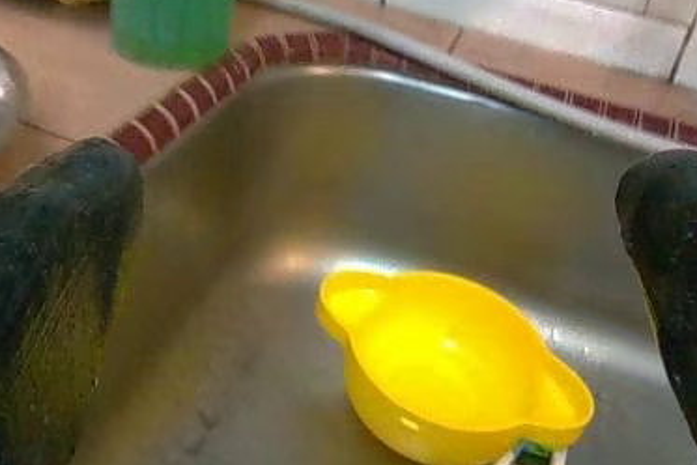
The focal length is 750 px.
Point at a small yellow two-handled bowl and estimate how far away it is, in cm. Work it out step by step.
Location: (451, 372)
Edge pixels: (344, 368), (578, 374)
Size in pixels = sqrt((578 - 344)^2 + (374 - 368)^2) = 234 px
True size: about 11.4 cm
Distance from the camera = focal length * true size / size in pixels = 750 * 11.4 / 234 = 36.5 cm
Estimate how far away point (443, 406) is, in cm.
35.6
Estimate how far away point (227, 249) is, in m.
0.403
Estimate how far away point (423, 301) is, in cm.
40.7
